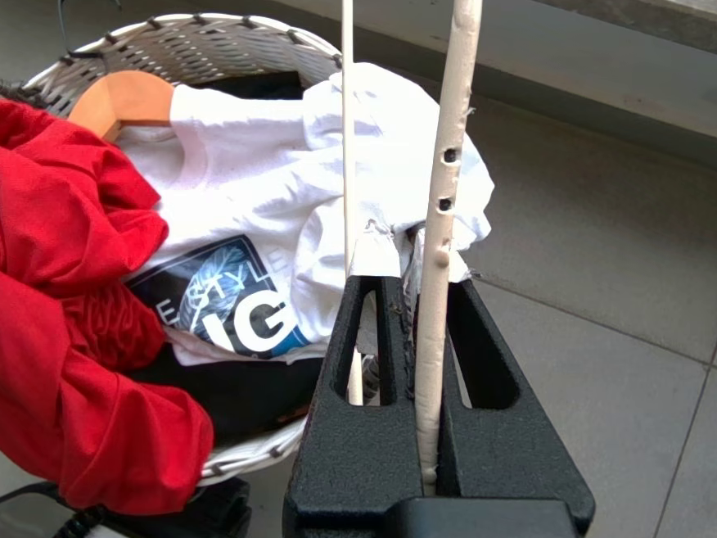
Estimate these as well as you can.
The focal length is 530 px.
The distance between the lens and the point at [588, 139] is six hundred eighty-three millimetres.
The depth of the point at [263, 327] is three hundred sixty-nine millimetres.
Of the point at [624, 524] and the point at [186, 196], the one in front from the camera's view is the point at [186, 196].
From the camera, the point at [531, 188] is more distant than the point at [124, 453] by three hundred fifty-seven millimetres.
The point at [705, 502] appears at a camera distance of six hundred twenty-one millimetres.
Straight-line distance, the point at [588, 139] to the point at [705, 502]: four hundred fifty-eight millimetres.
